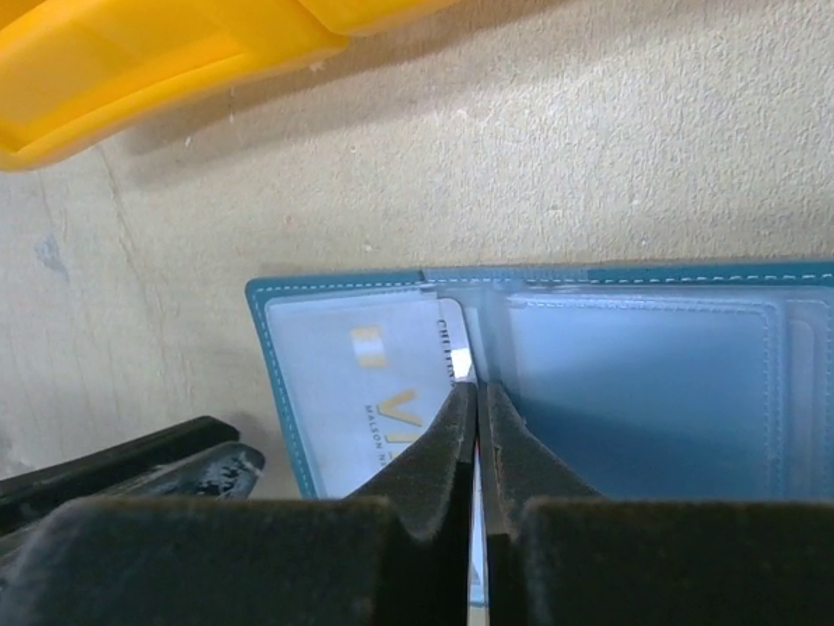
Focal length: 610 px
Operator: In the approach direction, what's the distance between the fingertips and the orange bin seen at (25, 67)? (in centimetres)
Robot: 3.9
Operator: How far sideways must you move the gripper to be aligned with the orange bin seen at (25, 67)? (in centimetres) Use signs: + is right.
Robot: -9.3
